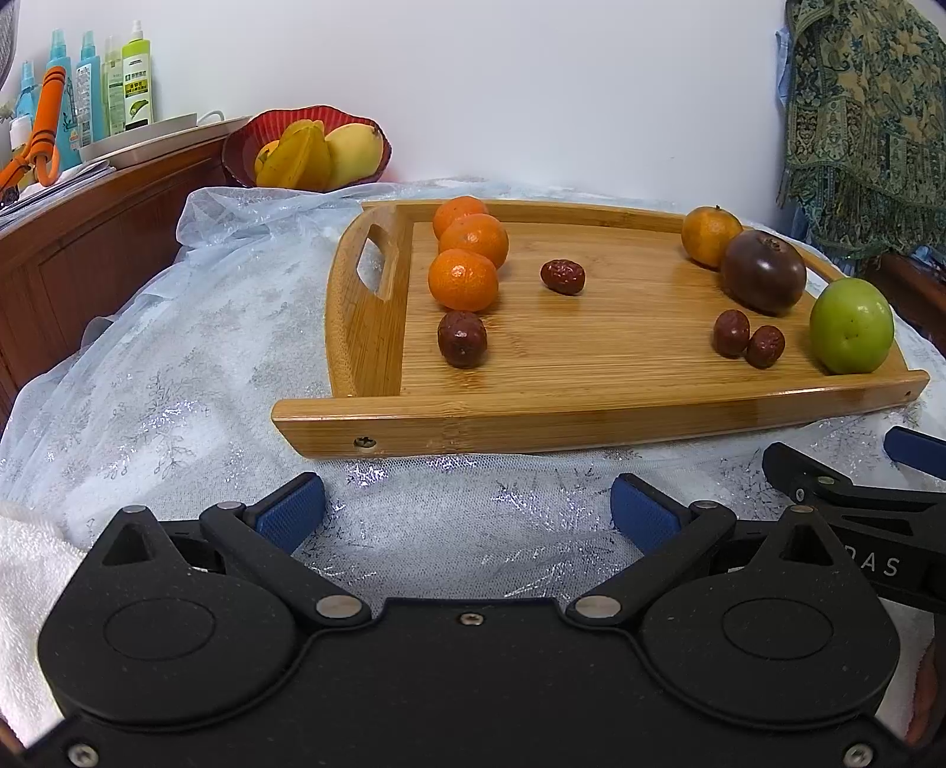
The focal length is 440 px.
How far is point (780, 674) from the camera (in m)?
0.04
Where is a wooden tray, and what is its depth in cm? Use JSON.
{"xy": [615, 364], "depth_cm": 20.1}
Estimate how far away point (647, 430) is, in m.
0.16
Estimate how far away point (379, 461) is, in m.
0.15
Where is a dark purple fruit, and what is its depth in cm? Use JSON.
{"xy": [461, 331], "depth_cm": 18.7}
